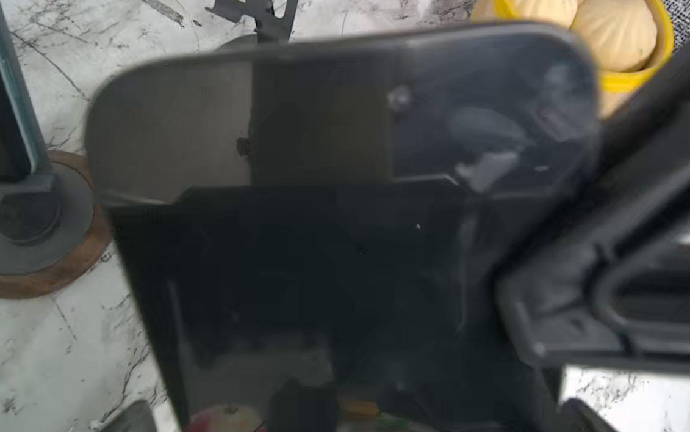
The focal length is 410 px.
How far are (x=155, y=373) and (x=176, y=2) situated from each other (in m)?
0.283

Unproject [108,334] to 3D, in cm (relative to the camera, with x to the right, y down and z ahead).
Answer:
(-14.1, 6.6, 25.2)

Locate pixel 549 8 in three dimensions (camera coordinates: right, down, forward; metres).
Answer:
(0.171, -0.161, 0.328)

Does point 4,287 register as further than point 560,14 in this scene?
No

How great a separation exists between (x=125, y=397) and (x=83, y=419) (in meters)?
0.022

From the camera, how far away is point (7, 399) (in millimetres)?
234

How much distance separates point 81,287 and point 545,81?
285 millimetres

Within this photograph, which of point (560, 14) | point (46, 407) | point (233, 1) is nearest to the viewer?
point (46, 407)

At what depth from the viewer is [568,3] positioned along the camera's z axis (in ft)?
1.092

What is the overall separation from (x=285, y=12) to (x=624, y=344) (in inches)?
10.77

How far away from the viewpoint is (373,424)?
77 millimetres

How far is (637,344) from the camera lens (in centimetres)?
6.2

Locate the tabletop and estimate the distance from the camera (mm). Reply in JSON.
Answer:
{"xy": [68, 5], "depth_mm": 335}

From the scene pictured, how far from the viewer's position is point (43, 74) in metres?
0.308

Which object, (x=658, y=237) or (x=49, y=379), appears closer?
(x=658, y=237)

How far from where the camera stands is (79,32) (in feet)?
1.070

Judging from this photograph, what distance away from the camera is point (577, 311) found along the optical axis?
0.062m

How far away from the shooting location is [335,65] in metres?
0.052
